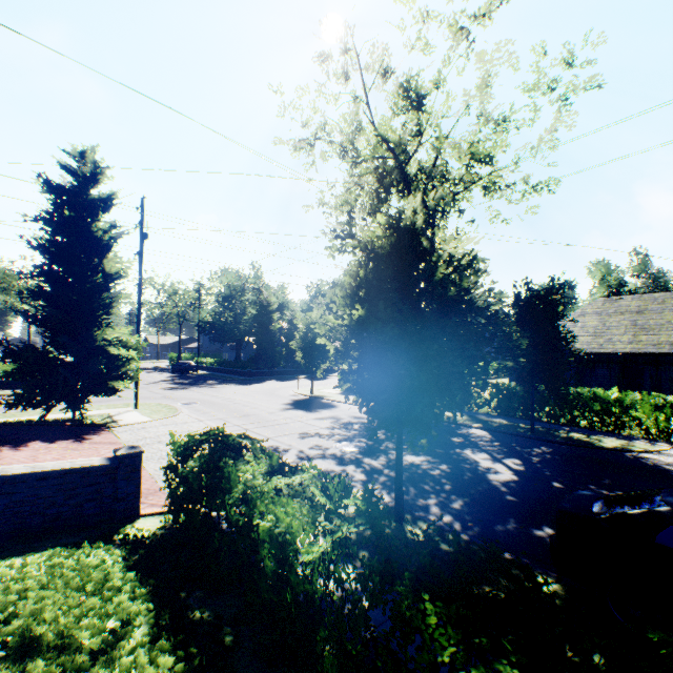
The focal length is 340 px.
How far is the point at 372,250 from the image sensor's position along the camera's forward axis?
623 cm

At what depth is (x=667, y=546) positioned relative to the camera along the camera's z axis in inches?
153

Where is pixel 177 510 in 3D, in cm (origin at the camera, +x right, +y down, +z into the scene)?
(-286, 313, 604)

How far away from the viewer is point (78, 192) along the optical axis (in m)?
14.3

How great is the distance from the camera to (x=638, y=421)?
13.4m

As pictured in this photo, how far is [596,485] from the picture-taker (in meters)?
8.71

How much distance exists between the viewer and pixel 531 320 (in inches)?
511

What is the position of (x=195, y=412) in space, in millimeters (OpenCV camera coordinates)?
(-7474, 4029, 17781)

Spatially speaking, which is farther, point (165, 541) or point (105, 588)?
point (165, 541)

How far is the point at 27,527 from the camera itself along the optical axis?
548cm

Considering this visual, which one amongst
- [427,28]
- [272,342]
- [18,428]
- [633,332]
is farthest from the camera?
[272,342]

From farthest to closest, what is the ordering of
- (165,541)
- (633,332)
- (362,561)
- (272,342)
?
1. (272,342)
2. (633,332)
3. (165,541)
4. (362,561)

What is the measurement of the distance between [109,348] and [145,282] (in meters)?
52.8

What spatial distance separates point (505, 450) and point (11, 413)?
22.4m

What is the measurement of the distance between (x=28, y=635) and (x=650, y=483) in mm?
12618

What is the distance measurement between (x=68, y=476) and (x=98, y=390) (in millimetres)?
9789

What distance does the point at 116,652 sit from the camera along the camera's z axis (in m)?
3.18

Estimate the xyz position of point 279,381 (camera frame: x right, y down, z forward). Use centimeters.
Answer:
(-609, 475, 3575)

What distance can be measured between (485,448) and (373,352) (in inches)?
326

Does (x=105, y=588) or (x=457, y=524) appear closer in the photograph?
(x=105, y=588)

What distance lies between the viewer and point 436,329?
217 inches

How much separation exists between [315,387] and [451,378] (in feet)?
80.3

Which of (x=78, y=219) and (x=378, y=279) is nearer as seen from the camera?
(x=378, y=279)
